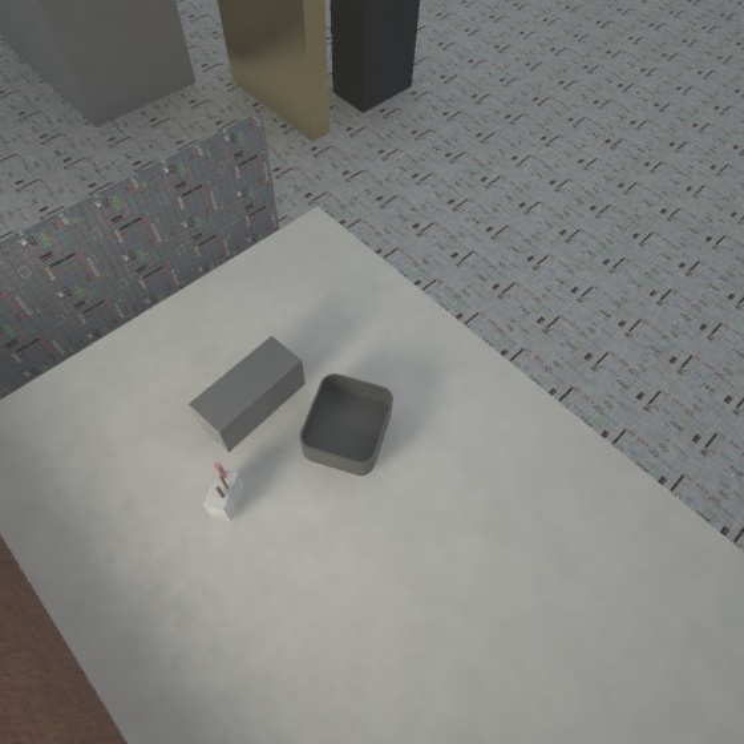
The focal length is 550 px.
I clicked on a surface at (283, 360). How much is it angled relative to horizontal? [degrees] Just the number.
0
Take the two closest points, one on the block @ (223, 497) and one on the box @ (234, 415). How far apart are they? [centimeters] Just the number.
5
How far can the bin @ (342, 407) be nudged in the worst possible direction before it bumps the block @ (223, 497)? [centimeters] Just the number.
11
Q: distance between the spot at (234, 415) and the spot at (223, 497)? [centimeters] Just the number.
13
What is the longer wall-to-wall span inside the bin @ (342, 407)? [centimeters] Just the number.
14
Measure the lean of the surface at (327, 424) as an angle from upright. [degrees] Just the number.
90
